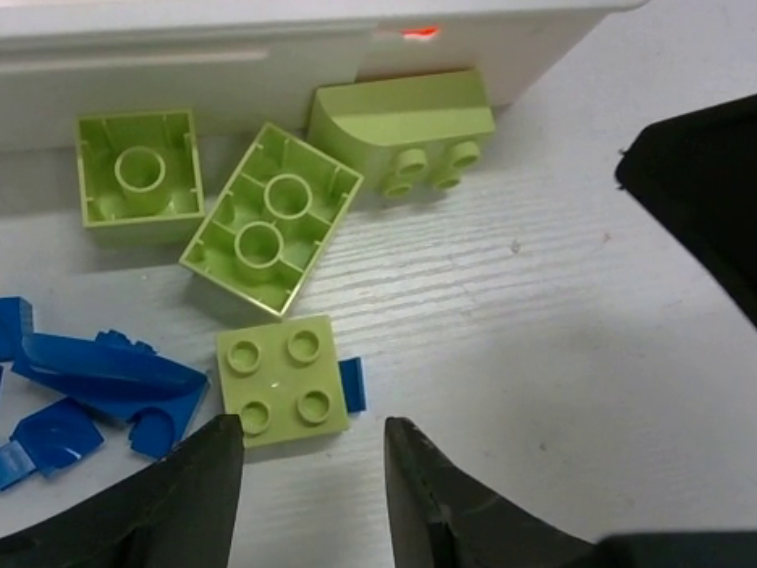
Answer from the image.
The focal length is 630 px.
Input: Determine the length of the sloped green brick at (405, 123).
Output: The longest measurement of the sloped green brick at (405, 123) is around 50 mm.
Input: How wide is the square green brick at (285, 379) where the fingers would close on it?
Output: In reality, the square green brick at (285, 379) is 31 mm wide.
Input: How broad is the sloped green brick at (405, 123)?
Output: To grasp the sloped green brick at (405, 123), the gripper must open about 33 mm.
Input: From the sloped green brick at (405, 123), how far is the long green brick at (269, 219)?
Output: Taking depth into account, the sloped green brick at (405, 123) and the long green brick at (269, 219) are 45 mm apart.
